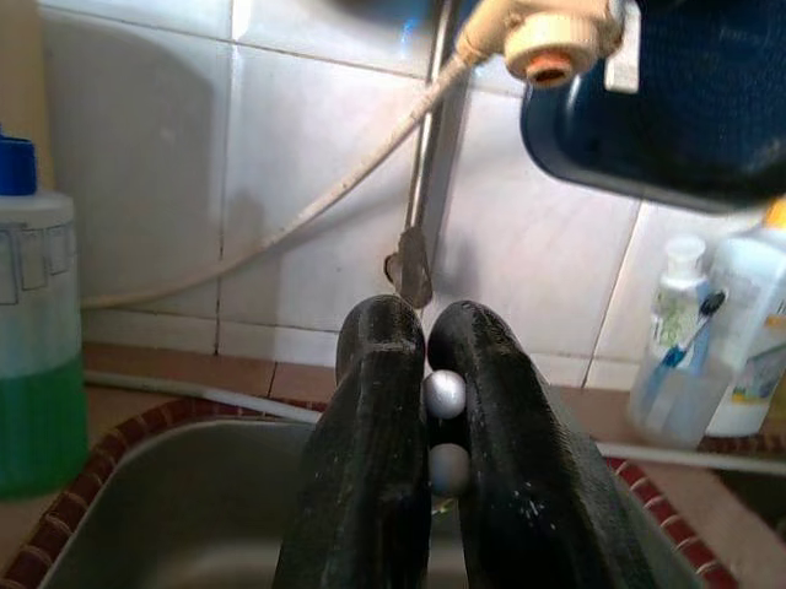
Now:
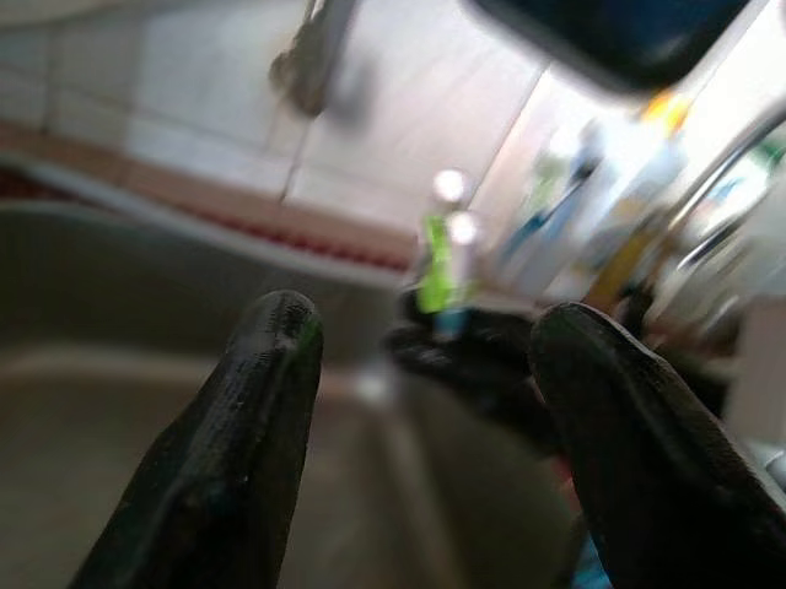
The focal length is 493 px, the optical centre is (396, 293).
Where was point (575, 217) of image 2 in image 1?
[718, 345]
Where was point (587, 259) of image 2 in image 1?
[748, 388]
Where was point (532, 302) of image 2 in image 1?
[692, 448]
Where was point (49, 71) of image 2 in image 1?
[216, 310]
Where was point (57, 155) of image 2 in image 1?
[222, 374]
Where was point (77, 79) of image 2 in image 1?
[236, 311]
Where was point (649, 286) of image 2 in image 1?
out of view
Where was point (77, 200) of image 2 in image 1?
[238, 412]
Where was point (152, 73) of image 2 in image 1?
[290, 293]
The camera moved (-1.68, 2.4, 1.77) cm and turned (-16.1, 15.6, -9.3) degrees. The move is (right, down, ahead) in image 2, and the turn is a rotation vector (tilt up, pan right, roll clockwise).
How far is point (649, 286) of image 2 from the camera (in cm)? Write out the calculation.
Match in image 1: out of view, so can't triangulate
Depth by eye ≈ 61.6 cm
